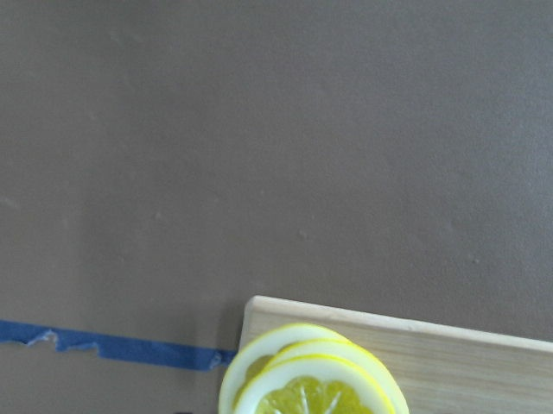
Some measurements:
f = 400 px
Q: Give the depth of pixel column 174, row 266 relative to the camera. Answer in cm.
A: That's 18.0 cm.
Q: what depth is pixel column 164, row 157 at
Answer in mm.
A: About 185 mm.
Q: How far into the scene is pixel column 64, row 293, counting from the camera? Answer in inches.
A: 7.1 in, roughly.
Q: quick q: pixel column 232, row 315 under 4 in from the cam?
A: Nope
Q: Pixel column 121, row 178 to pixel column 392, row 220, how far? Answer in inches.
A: I'd say 4.9 in.
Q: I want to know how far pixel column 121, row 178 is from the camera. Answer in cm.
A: It's 18.5 cm away.
